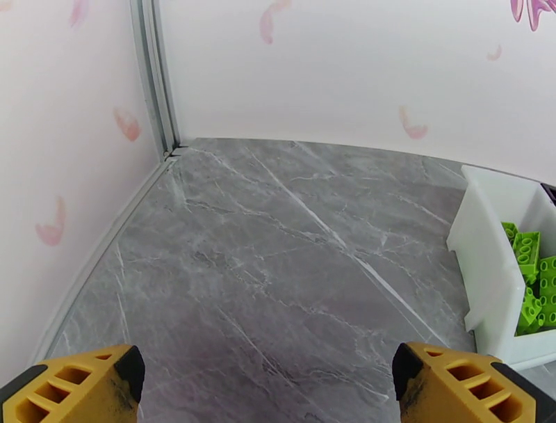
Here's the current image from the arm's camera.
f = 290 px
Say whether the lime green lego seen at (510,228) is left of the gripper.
No
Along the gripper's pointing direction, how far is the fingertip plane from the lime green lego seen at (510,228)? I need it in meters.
0.143 meters
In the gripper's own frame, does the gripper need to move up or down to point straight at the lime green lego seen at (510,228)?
Down
